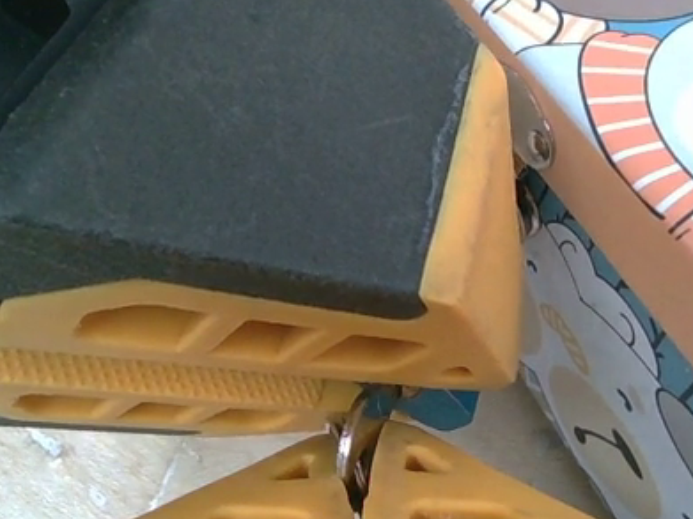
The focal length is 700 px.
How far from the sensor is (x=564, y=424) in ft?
0.45

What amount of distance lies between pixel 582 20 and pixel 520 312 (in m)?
0.05

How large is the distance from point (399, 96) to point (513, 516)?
44 millimetres

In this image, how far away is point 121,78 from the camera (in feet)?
0.16

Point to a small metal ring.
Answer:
[353, 431]

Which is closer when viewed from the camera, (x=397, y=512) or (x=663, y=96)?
(x=397, y=512)

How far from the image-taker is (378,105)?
61 mm

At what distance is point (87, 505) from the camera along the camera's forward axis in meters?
0.15

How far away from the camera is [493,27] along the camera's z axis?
102 mm

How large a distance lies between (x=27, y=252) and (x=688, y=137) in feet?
0.27

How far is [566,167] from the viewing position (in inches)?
3.86

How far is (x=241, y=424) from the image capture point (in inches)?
3.75

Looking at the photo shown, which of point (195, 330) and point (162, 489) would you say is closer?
point (195, 330)

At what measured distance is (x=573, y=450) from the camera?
0.468ft

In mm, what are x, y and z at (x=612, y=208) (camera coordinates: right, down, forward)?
(36, -7, 93)

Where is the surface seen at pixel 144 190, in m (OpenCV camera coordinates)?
(-0.014, -0.005, 0.047)

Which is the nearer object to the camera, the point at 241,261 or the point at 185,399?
the point at 241,261

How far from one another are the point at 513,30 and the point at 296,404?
0.202ft
